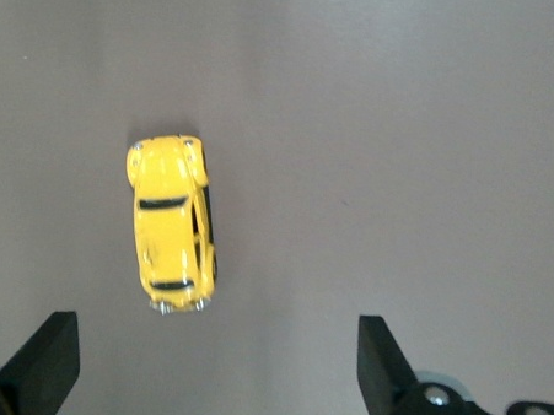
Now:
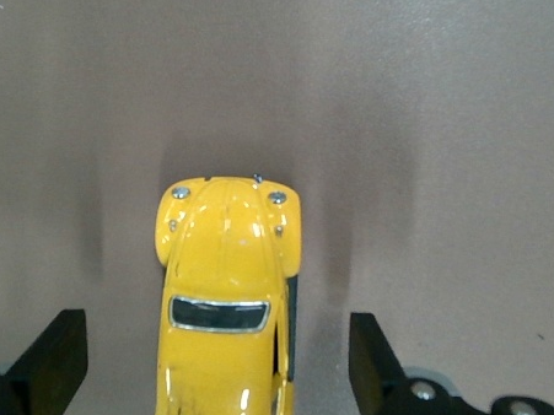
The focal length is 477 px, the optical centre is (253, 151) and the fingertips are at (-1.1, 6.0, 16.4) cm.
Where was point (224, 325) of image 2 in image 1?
[165, 208]
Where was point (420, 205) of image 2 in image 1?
[269, 132]
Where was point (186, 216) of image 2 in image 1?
[141, 158]
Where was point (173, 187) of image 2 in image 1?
[134, 144]
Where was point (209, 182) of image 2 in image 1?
[152, 140]
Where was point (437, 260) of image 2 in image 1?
[283, 166]
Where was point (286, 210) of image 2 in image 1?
[194, 148]
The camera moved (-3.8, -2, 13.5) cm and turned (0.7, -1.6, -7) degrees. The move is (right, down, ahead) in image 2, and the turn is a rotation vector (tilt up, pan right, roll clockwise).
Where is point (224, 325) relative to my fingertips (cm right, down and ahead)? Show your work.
Match in image 1: (165, 208)
Lens distortion: small
Without the rotation = (165, 208) rotated by (-0.7, 1.6, 7) degrees = (172, 203)
Parallax in y = 203 - 325 = -122 px
Pixels from centre = 203 - 151 = 52 px
Depth = (focal length · move down - pixels from centre · move ahead) / parallax = (477 · (-2) - 52 · 13.5) / (-122) = (-954 - 702) / (-122) = -1656 / (-122) = 13.6 cm
Right of the camera = (x - centre x) · depth / focal length = (224 - 253) · 13.6 / 477 = -0.8 cm
Down from the camera = (y - centre y) · depth / focal length = (325 - 151) · 13.6 / 477 = 5.0 cm
Offset = (right, down, depth) - fingertips = (-0.8, 5.0, 13.6) - (-1.1, 6.0, 16.4) = (0.3, -1.0, -2.8) cm
Is that point where the fingertips would close? maybe
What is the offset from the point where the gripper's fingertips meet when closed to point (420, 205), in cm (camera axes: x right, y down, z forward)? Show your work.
Match in image 1: (269, 132)
Lens distortion: small
Without the rotation = (269, 132) rotated by (-0.7, 1.6, 7) degrees = (284, 141)
Parallax in x = 284 - 420 = -136 px
Pixels from centre = 284 - 253 = 31 px
Depth = (focal length · move right - pixels from centre · move ahead) / parallax = (477 · (-3.8) - 31 · 13.5) / (-136) = (-1812.6 - 418.5) / (-136) = -2231.1 / (-136) = 16.4 cm
Right of the camera = (x - centre x) · depth / focal length = (420 - 253) · 16.4 / 477 = 5.7 cm
Down from the camera = (y - centre y) · depth / focal length = (205 - 151) · 16.4 / 477 = 1.9 cm
Offset = (right, down, depth) - fingertips = (5.7, 1.9, 16.4) - (-1.1, 6.0, 16.4) = (6.8, -4.1, 0.0) cm
Is that point where the fingertips would close? no
